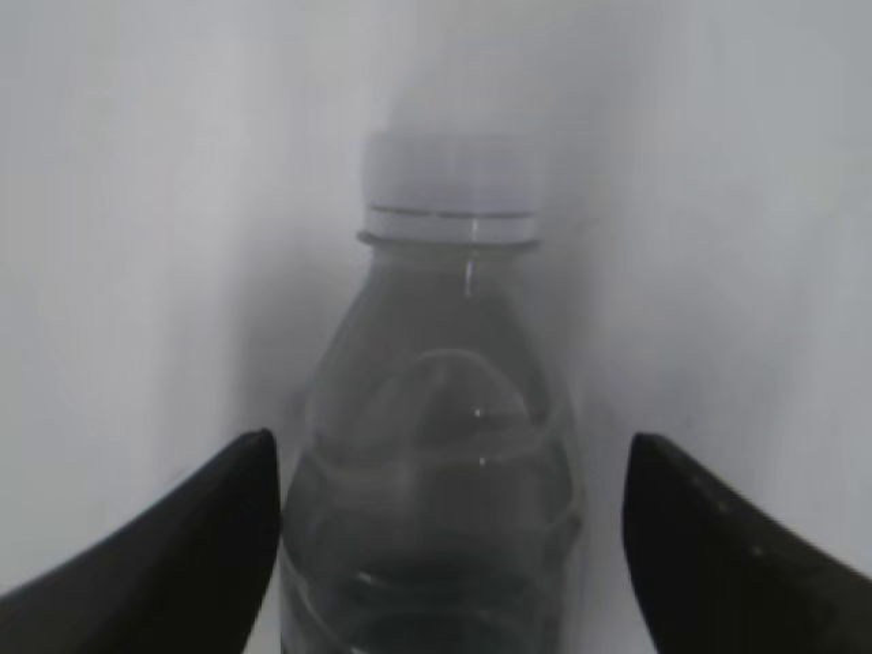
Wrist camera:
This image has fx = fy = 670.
Prompt: In the direction the gripper is pointing, how far off is the bottle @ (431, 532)?
Response: Around 25 millimetres forward.

Prompt: Is the gripper pointing at the bottle tightly enough, meaning within 50 millimetres?
Response: Yep.

